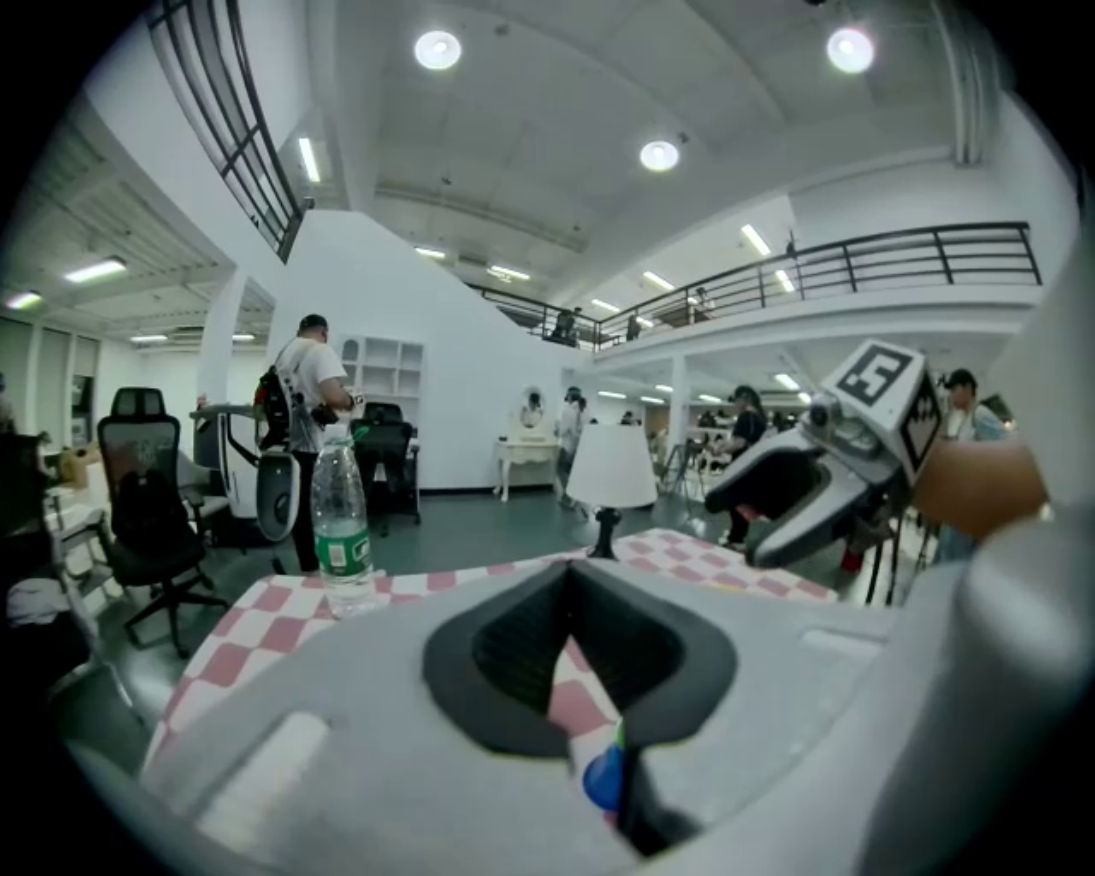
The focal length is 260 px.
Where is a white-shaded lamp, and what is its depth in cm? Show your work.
Pixel: (613, 469)
Endpoints: (567, 491), (656, 491)
Span in pixels = 656 − 567 = 89 px
Physical span ≈ 18.9 cm
Depth = focal length × physical span ÷ span in pixels = 260 × 18.9 ÷ 89 = 55.2 cm
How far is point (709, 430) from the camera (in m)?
3.336
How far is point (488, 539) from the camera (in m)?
2.001
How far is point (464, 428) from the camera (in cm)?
296.7
